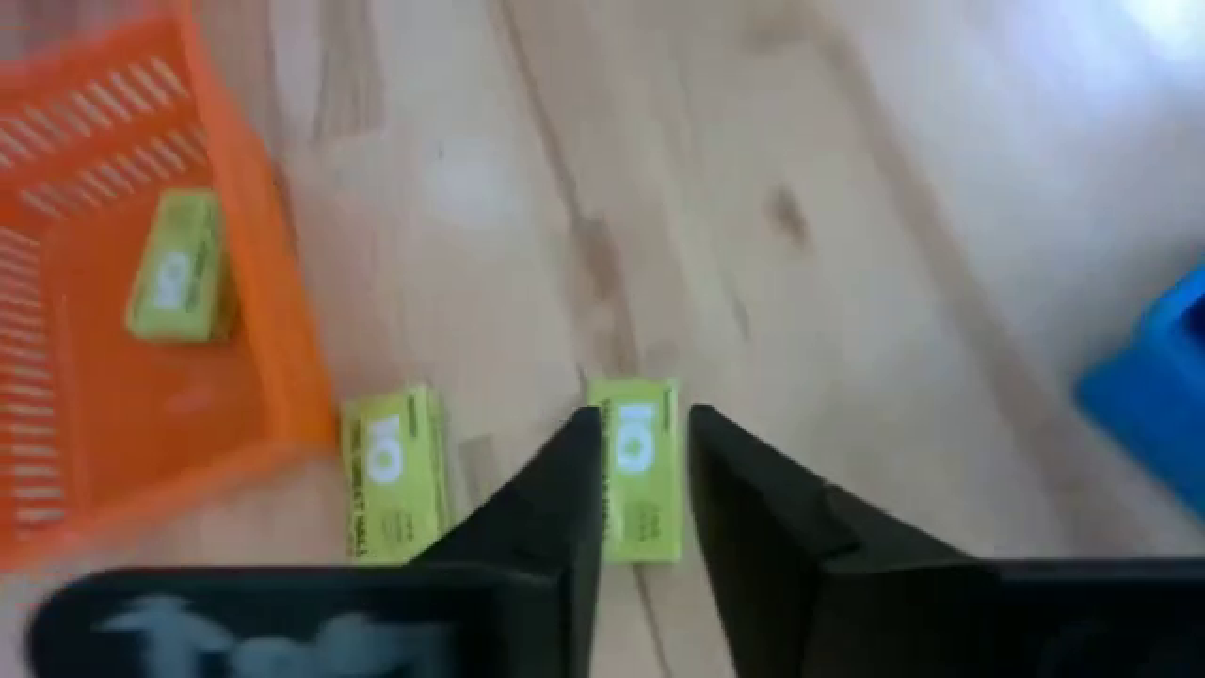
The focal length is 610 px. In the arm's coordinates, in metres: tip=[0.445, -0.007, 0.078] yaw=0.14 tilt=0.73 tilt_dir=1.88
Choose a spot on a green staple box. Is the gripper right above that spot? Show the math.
Green staple box: pixel (637, 403)
Where the gripper would land: (674, 489)
Offset right in the image ~ -0.010 m
Offset up in the image ~ 0.026 m
Image right, in the arm's axes = (cos(yaw), sin(yaw)) = (cos(0.14), sin(0.14)) = (0.990, 0.140)
Image up, in the arm's axes = (-sin(yaw), cos(yaw)) = (-0.140, 0.990)
Move = offset right * image right + offset up * image up = -0.010 * (0.990, 0.140) + 0.026 * (-0.140, 0.990) = (-0.014, 0.024) m
Target = tip + move = (0.445, -0.007) + (-0.014, 0.024) = (0.431, 0.017) m
Length of the move = sqrt((-0.014)**2 + 0.024**2) = 0.028 m
Lined up (within 0.02 m)? 0.028 >= 0.02, so no
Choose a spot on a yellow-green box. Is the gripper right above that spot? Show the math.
Yellow-green box: pixel (181, 304)
Where the gripper would land: (674, 489)
Offset right in the image ~ -0.161 m
Offset up in the image ~ 0.061 m
Image right, in the arm's axes = (cos(yaw), sin(yaw)) = (cos(0.14), sin(0.14)) = (0.990, 0.140)
Image up, in the arm's axes = (-sin(yaw), cos(yaw)) = (-0.140, 0.990)
Move = offset right * image right + offset up * image up = -0.161 * (0.990, 0.140) + 0.061 * (-0.140, 0.990) = (-0.168, 0.038) m
Target = tip + move = (0.445, -0.007) + (-0.168, 0.038) = (0.277, 0.031) m
Length of the move = sqrt((-0.168)**2 + 0.038**2) = 0.172 m
Lined up (within 0.02 m)? 0.172 >= 0.02, so no
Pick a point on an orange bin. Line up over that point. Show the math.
Orange bin: pixel (144, 424)
Where the gripper would land: (674, 489)
Offset right in the image ~ -0.180 m
Offset up in the image ~ 0.024 m
Image right, in the arm's axes = (cos(yaw), sin(yaw)) = (cos(0.14), sin(0.14)) = (0.990, 0.140)
Image up, in the arm's axes = (-sin(yaw), cos(yaw)) = (-0.140, 0.990)
Move = offset right * image right + offset up * image up = -0.180 * (0.990, 0.140) + 0.024 * (-0.140, 0.990) = (-0.182, -0.001) m
Target = tip + move = (0.445, -0.007) + (-0.182, -0.001) = (0.263, -0.008) m
Length of the move = sqrt((-0.182)**2 + (-0.001)**2) = 0.182 m
Lined up already (within 0.02 m)? 0.182 >= 0.02, so no
